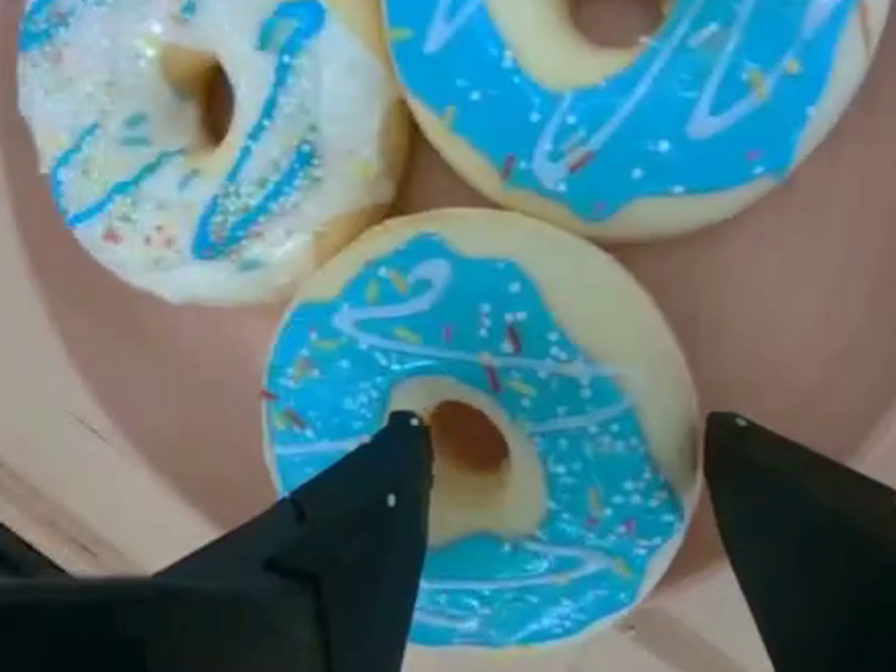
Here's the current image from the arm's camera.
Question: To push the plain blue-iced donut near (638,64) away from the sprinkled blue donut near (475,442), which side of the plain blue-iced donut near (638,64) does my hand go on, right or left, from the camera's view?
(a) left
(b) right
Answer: a

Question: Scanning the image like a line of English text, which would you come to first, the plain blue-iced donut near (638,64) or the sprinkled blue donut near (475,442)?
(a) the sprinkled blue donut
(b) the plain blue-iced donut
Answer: a

